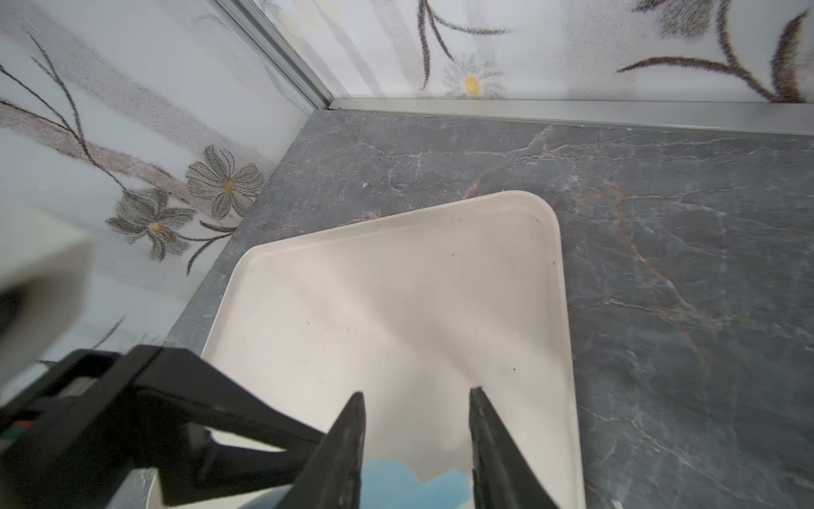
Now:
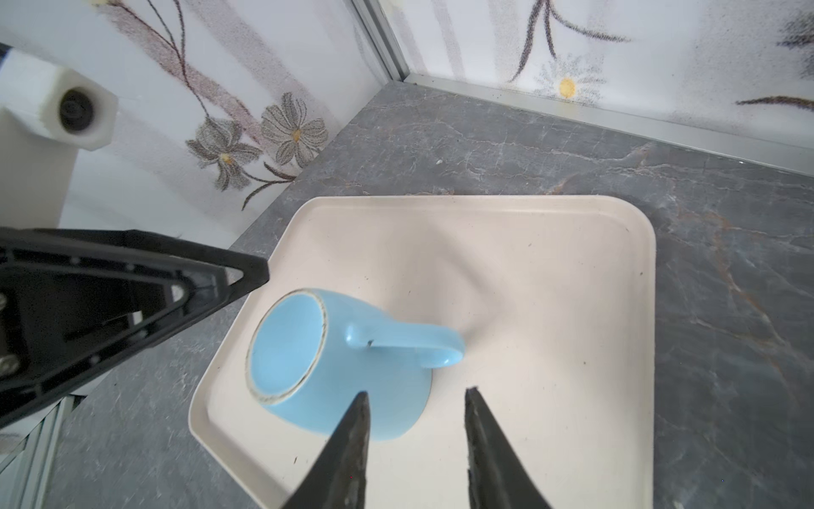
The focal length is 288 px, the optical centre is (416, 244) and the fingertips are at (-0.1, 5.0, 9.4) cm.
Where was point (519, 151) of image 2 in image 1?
[435, 158]
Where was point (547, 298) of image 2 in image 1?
[473, 307]
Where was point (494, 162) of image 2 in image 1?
[414, 174]
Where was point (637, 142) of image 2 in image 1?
[537, 128]
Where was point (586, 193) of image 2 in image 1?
[496, 190]
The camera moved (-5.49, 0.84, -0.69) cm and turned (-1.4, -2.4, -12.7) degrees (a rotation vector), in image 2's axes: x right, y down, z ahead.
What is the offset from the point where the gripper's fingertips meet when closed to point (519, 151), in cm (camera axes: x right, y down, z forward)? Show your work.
Same point in image 1: (435, 158)
Lens distortion: small
Corrected for the turn = (435, 158) rotated by (1.4, 2.4, 12.7) degrees = (467, 158)
Shift in x = 467 - 519 = -52 px
Pixels from centre = 467 - 416 = 51 px
Depth = (focal length × move right - pixels from centre × move ahead) / shift = (288 × (-5.49) - 51 × (-0.69)) / (-52) = (-1581.12 - (-35.19)) / (-52) = -1545.93 / (-52) = 29.7 cm
Right of the camera ≈ 10.6 cm
Down from the camera ≈ -9.0 cm
From the fingertips = (right, down, depth) - fingertips = (10.6, -9.0, 29.7) - (-0.1, 5.0, 9.4) = (10.7, -14.0, 20.3) cm
Between the fingers? no
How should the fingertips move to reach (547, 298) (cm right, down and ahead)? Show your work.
Same point in image 1: (473, 307)
Lens distortion: small
Corrected for the turn = (473, 307) rotated by (1.4, 2.4, 12.7) degrees = (471, 313)
Shift in x = 471 - 547 = -76 px
Pixels from centre = 471 - 416 = 55 px
Depth = (focal length × move right - pixels from centre × move ahead) / shift = (288 × (-5.49) - 55 × (-0.69)) / (-76) = (-1581.12 - (-37.95)) / (-76) = -1543.17 / (-76) = 20.3 cm
Right of the camera ≈ 9.2 cm
Down from the camera ≈ 3.5 cm
From the fingertips = (right, down, depth) - fingertips = (9.2, 3.5, 20.3) - (-0.1, 5.0, 9.4) = (9.3, -1.5, 10.9) cm
Between the fingers? no
